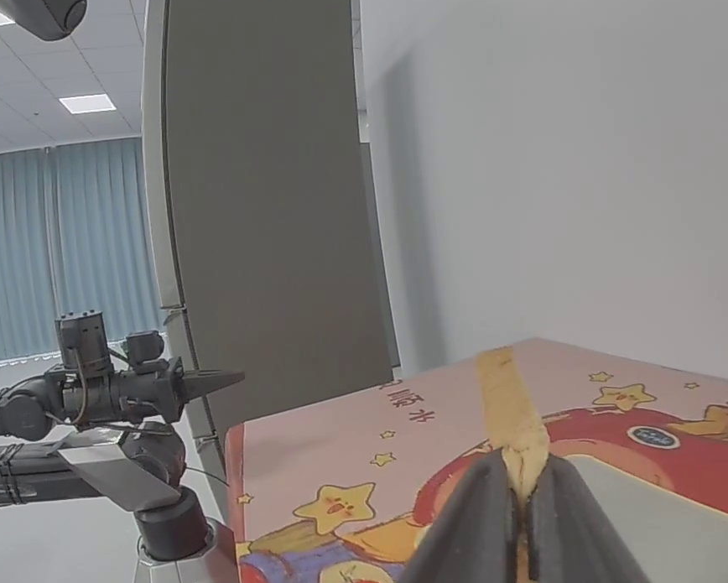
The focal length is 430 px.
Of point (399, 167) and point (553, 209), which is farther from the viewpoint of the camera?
point (399, 167)

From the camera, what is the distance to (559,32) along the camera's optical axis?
0.61 m

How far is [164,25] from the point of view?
92.0 cm

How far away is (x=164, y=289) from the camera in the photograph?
3.253 ft

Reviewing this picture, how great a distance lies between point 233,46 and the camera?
972mm

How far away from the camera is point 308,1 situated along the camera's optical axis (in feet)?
3.31

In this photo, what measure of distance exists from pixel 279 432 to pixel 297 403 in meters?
0.45

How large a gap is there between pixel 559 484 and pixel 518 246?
2.700 feet

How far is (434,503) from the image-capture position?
40.4cm

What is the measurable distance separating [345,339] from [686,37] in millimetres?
969

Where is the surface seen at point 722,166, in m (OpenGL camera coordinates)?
(0.426, 0.149, -0.390)

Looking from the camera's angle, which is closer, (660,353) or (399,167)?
(660,353)

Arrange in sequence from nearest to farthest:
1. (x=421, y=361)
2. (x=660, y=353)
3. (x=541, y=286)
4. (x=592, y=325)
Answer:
(x=660, y=353) < (x=592, y=325) < (x=541, y=286) < (x=421, y=361)

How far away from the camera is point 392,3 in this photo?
1254mm

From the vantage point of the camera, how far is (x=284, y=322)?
107.5 cm

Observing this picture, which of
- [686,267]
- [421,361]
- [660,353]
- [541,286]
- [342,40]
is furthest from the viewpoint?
[421,361]

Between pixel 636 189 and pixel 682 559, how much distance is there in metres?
0.50

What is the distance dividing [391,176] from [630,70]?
100.6 centimetres

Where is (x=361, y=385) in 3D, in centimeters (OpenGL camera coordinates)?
(-1.3, -24.0, -114.8)

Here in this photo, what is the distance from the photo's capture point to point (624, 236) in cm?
57.2

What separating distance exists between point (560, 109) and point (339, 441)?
62.8 centimetres

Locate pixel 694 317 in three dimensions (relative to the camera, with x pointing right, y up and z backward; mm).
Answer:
(439, -49, -477)

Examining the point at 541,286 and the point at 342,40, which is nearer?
the point at 541,286
